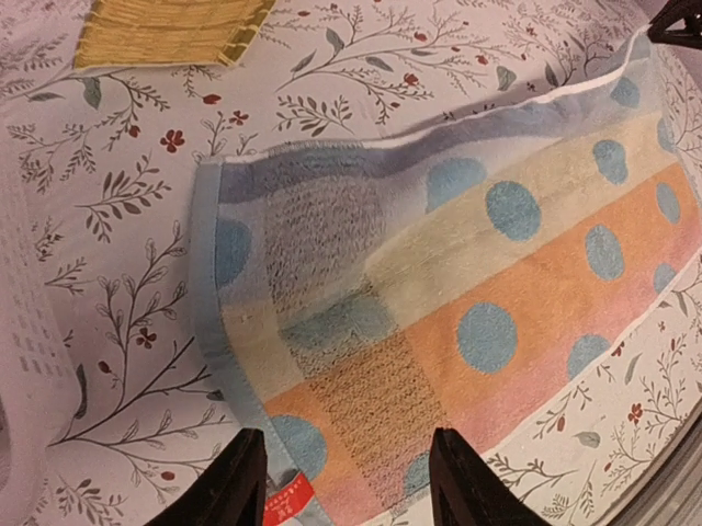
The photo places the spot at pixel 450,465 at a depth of 7.4 centimetres.
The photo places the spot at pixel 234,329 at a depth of 19.5 centimetres.
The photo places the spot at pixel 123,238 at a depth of 19.6 centimetres.
